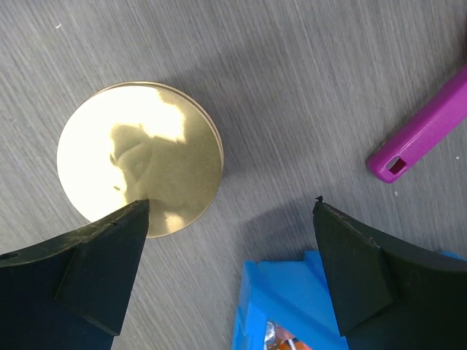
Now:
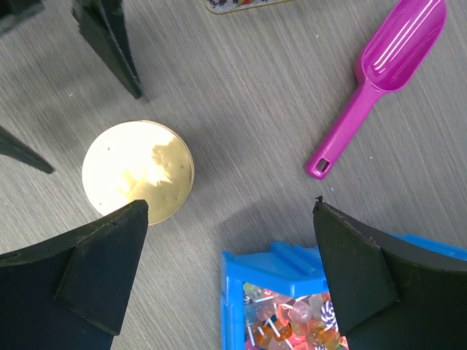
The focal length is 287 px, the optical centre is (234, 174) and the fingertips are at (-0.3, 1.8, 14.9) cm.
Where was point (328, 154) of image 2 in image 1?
[407, 151]
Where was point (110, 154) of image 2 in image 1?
[100, 134]
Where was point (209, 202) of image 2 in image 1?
[235, 194]
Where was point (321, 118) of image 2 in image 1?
[404, 97]
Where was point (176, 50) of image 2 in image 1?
out of view
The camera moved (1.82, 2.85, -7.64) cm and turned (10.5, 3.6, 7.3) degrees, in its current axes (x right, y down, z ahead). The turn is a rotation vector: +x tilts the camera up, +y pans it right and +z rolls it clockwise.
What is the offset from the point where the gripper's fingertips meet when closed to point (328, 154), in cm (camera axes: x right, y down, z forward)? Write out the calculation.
Same point in image 1: (407, 151)
Lens distortion: small
Corrected for the turn = (407, 151) rotated by (-10.5, -3.6, -7.3) degrees = (382, 184)
Parallax in x = 382 − 328 = 54 px
Pixels from centre = 382 − 234 = 148 px
Depth = (focal length × move right − pixels from centre × move ahead) / parallax = (287 × 1.82 − 148 × (-7.64)) / 54 = (522.34 − (-1130.72)) / 54 = 1653.06 / 54 = 30.6 cm
Right of the camera = (x − centre x) × depth / focal length = (328 − 234) × 30.6 / 287 = 10.0 cm
Down from the camera = (y − centre y) × depth / focal length = (154 − 174) × 30.6 / 287 = -2.1 cm
From the fingertips = (right, down, depth) − fingertips = (10.0, -2.1, 30.6) − (-0.3, 1.8, 14.9) = (10.3, -3.9, 15.7) cm
Between the fingers? no
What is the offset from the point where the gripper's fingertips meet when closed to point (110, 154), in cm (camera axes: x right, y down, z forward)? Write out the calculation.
Same point in image 1: (100, 134)
Lens distortion: small
Corrected for the turn = (100, 134) rotated by (-10.5, -3.6, -7.3) degrees = (77, 205)
Parallax in y = 205 − 154 = 51 px
Pixels from centre = 205 − 174 = 31 px
Depth = (focal length × move down − pixels from centre × move ahead) / parallax = (287 × 2.85 − 31 × (-7.64)) / 51 = (817.95 − (-236.84)) / 51 = 1054.79 / 51 = 20.7 cm
Right of the camera = (x − centre x) × depth / focal length = (110 − 234) × 20.7 / 287 = -8.9 cm
Down from the camera = (y − centre y) × depth / focal length = (154 − 174) × 20.7 / 287 = -1.4 cm
From the fingertips = (right, down, depth) − fingertips = (-8.9, -1.4, 20.7) − (-0.3, 1.8, 14.9) = (-8.6, -3.2, 5.8) cm
Between the fingers? no
